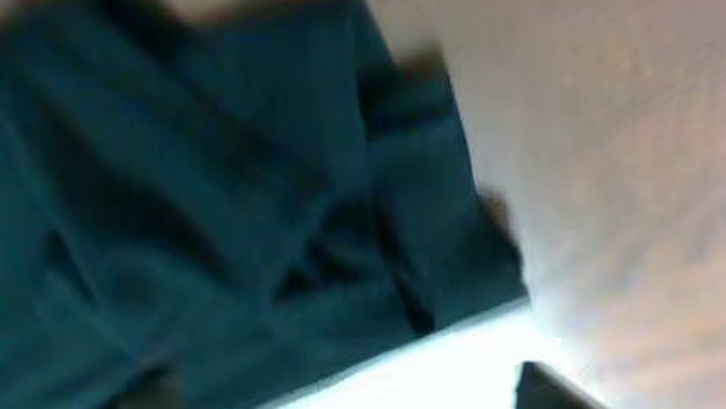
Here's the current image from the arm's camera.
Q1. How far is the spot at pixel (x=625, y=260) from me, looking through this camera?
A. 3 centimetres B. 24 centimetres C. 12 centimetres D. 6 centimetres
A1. B. 24 centimetres

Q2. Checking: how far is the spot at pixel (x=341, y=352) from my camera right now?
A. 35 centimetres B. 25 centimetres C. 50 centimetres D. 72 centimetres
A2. B. 25 centimetres

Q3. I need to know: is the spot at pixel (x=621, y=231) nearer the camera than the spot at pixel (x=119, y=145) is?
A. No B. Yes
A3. A. No

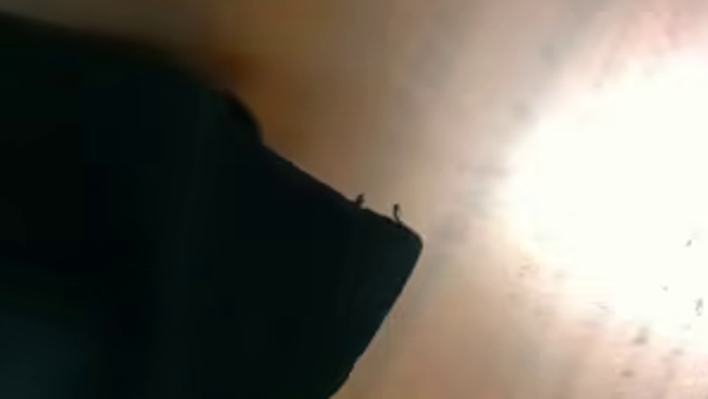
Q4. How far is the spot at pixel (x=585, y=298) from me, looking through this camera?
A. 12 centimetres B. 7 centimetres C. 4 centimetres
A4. A. 12 centimetres

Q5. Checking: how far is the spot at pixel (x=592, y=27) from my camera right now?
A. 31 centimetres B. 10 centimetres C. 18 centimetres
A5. B. 10 centimetres

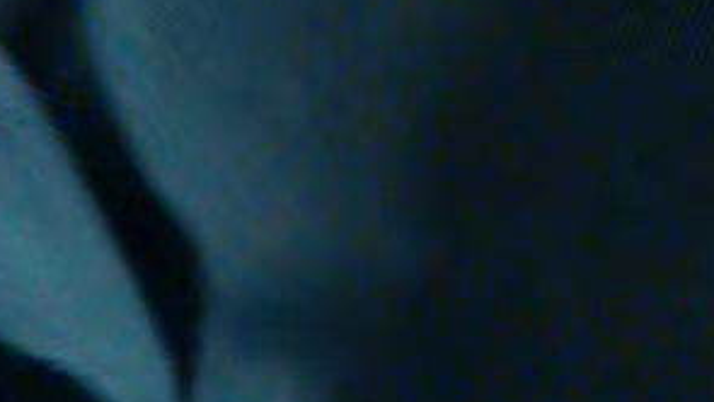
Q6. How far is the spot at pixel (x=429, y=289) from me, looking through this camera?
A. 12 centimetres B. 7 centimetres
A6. A. 12 centimetres

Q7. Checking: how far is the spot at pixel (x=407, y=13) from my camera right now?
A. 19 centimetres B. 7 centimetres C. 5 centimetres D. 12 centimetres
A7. D. 12 centimetres

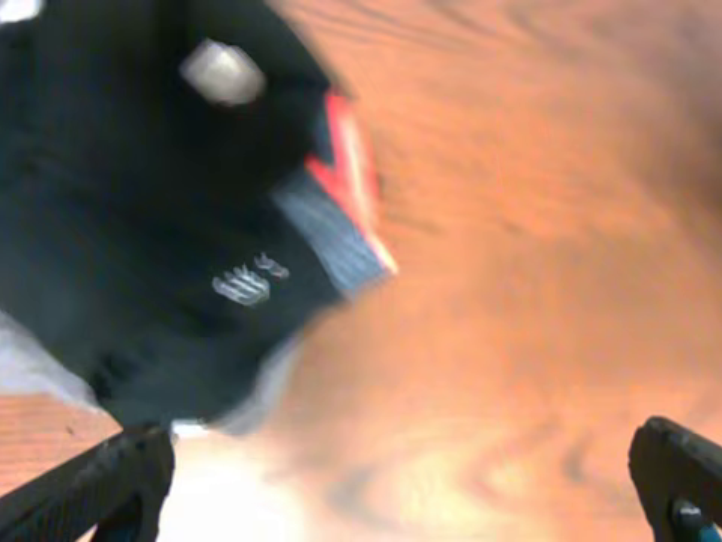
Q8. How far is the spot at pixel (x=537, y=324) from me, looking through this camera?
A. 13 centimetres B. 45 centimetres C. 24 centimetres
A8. B. 45 centimetres

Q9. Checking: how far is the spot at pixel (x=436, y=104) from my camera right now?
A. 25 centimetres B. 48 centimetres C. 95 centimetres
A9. B. 48 centimetres

